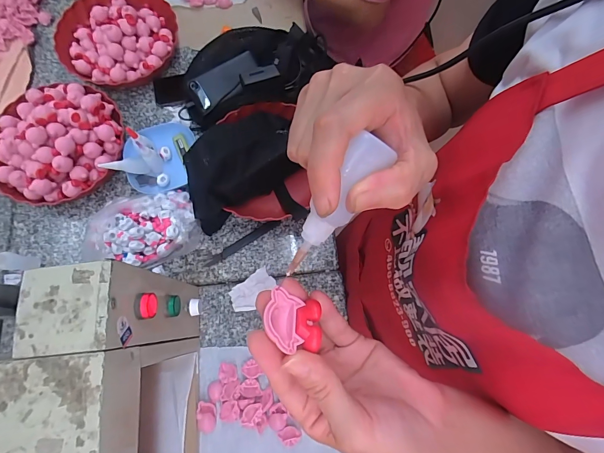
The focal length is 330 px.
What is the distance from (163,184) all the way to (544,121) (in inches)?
23.41

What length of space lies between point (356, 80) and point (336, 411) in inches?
6.87

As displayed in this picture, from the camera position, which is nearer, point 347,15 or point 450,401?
point 450,401

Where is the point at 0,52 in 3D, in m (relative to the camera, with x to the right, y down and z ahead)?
(-0.656, -0.378, 0.721)

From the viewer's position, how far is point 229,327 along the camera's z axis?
0.574 meters

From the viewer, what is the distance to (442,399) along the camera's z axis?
0.203m

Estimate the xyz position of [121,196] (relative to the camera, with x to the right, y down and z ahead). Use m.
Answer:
(-0.351, -0.059, 0.643)

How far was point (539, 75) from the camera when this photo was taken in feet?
0.666

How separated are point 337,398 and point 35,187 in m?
0.640

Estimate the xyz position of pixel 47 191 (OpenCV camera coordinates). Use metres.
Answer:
(-0.450, -0.061, 0.585)

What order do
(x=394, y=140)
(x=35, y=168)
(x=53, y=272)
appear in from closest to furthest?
(x=394, y=140) → (x=53, y=272) → (x=35, y=168)

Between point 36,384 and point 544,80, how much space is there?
445 millimetres

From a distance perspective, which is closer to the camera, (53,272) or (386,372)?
(386,372)

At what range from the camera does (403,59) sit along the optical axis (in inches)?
33.35

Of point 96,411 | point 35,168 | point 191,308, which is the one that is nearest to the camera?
point 96,411

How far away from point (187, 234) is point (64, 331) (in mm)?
275

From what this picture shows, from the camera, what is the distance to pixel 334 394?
0.181 meters

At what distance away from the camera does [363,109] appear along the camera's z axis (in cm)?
15.4

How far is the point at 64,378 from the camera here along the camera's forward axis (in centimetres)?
28.8

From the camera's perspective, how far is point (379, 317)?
16.50 inches

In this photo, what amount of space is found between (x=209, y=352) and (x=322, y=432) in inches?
16.01

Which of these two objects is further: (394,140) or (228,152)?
(228,152)

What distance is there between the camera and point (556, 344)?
186 millimetres
